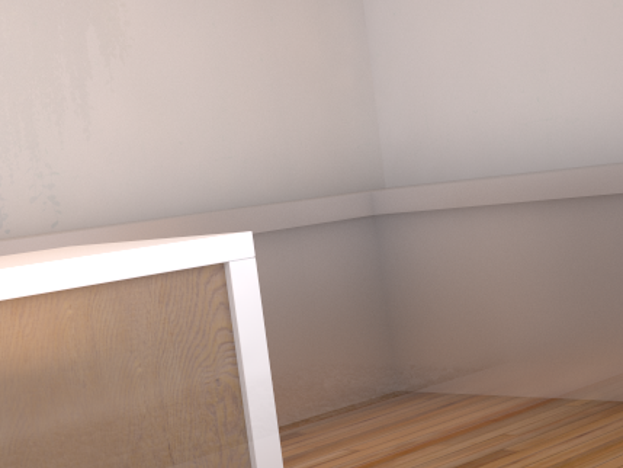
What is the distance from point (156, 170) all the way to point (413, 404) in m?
0.65

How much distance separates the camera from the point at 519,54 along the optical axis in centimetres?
249

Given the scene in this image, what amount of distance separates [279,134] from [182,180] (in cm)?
20

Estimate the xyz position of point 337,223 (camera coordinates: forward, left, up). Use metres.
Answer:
(2.21, -0.05, 0.02)

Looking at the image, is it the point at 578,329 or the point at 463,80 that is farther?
the point at 578,329

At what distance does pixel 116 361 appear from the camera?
196 cm

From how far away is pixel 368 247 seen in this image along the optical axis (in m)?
2.24

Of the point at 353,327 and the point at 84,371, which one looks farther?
the point at 353,327

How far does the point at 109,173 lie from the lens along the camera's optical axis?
197cm

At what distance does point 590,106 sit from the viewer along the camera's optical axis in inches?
103

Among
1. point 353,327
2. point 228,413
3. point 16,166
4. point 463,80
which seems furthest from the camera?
point 463,80

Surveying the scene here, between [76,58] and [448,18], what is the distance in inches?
29.1

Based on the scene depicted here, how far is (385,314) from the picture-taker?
226cm

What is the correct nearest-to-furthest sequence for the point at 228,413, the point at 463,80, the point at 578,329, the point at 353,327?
the point at 228,413 < the point at 353,327 < the point at 463,80 < the point at 578,329

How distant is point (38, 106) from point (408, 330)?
2.48 feet

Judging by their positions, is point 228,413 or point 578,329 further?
point 578,329

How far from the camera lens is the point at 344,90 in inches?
87.7

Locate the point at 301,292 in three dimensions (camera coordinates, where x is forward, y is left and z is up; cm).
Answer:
(216, 1, -10)

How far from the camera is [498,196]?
2441mm

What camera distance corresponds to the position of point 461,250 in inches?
93.5

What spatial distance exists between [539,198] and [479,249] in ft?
0.66

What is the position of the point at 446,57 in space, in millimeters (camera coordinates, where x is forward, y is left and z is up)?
(2373, -250, 338)

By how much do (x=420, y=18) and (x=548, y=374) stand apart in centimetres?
77
